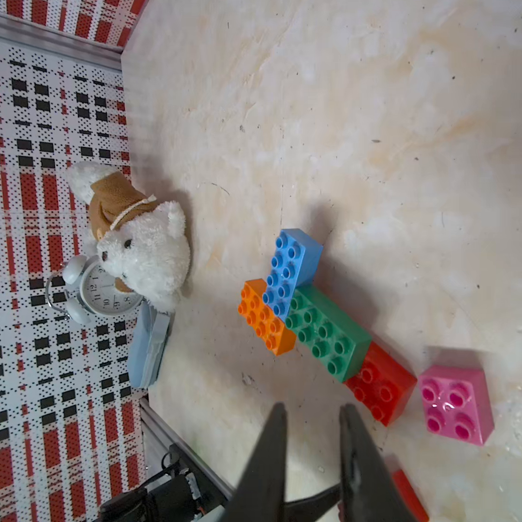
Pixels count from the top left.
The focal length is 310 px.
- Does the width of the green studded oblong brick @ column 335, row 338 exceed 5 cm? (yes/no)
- no
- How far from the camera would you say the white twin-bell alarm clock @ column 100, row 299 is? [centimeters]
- 55.7 cm
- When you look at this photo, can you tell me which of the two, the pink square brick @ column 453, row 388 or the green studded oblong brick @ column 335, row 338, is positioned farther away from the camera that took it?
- the green studded oblong brick
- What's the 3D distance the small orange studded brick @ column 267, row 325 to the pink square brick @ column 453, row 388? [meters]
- 0.152 m
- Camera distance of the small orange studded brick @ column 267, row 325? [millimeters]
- 272 mm
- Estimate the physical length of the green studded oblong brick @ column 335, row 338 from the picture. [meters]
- 0.067 m
